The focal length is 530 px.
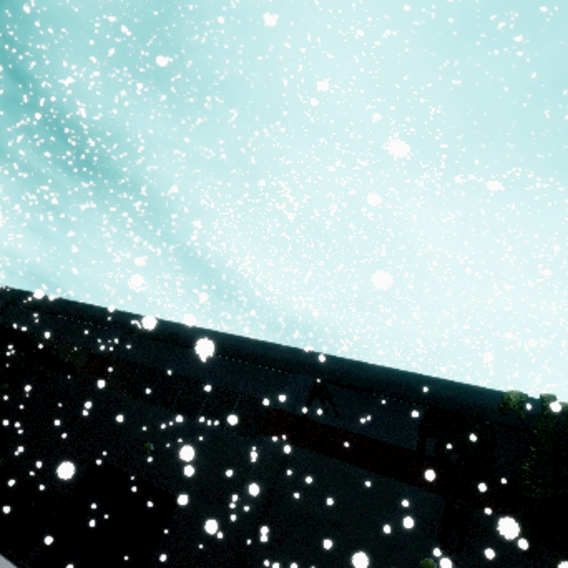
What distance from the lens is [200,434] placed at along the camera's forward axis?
21.2 meters

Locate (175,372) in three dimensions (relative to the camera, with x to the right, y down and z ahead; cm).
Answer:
(-477, 381, 2353)

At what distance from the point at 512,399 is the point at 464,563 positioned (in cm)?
475

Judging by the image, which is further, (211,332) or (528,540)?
(211,332)

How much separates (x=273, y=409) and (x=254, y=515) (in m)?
3.66

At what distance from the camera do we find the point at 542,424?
1579 cm

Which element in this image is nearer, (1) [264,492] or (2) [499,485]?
(2) [499,485]

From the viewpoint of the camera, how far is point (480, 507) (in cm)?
1566

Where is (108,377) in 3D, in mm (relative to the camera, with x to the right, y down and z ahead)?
(-8232, 4333, 25301)

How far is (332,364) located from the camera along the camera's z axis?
20060 mm

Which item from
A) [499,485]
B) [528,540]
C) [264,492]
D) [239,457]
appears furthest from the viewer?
[239,457]

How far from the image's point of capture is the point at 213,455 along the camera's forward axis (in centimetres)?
2038

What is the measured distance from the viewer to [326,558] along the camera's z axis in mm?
16701

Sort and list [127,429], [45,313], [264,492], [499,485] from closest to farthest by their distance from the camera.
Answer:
[499,485]
[264,492]
[127,429]
[45,313]

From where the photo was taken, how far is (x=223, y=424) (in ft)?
69.3

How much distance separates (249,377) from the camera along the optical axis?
2164 cm

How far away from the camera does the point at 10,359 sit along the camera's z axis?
2930 cm

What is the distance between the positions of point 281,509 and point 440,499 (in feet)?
16.9

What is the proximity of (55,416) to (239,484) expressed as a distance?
10.6 meters

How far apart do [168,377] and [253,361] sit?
173 inches

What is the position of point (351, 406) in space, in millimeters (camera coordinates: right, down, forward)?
(2314, 4207, 19061)

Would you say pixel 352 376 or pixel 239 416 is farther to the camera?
pixel 239 416

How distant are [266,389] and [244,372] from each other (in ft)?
4.47
